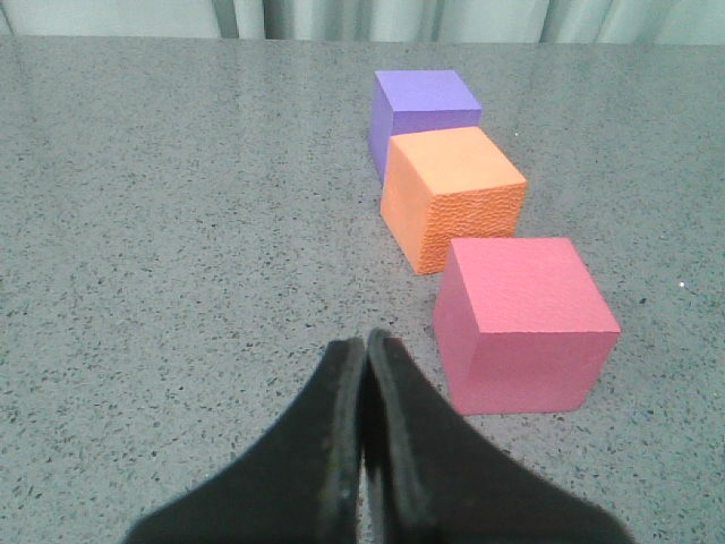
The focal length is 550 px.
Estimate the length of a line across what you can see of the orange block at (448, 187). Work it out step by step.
Actual span ~ 8.6 cm
Endpoints: (384, 219), (508, 159)
Span in the image = sqrt((508 - 384)**2 + (219 - 159)**2) = 138 px
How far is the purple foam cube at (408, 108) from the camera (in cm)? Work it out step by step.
Actual span ~ 7.5 cm
Endpoints: (369, 131), (461, 78)
Span in the image = sqrt((461 - 369)**2 + (131 - 78)**2) = 106 px
Distance = focal length * actual span / span in the image = 550 * 7.5 / 106 = 38.9 cm
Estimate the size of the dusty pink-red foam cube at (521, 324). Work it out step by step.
Actual span ~ 8.9 cm
Endpoints: (434, 327), (615, 321)
Span in the image = sqrt((615 - 434)**2 + (327 - 321)**2) = 181 px
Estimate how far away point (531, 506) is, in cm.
6.2
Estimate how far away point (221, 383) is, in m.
0.263
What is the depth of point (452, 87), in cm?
39.0
